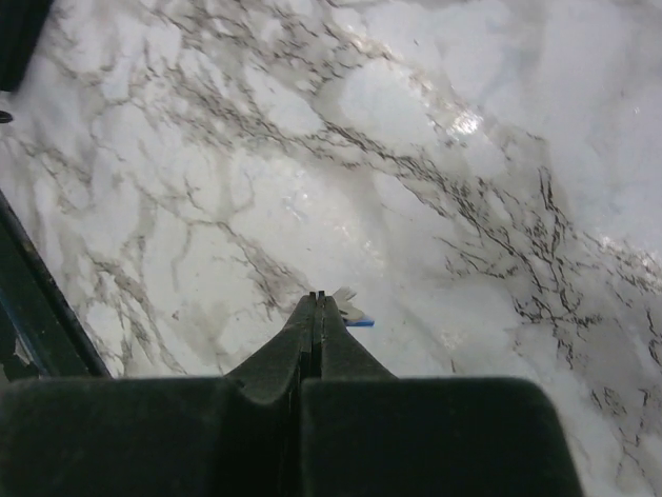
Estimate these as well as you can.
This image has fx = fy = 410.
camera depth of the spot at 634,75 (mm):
182
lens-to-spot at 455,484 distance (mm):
29
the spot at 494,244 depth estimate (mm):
215
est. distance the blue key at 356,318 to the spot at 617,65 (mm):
184
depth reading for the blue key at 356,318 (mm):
255
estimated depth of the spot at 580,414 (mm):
200
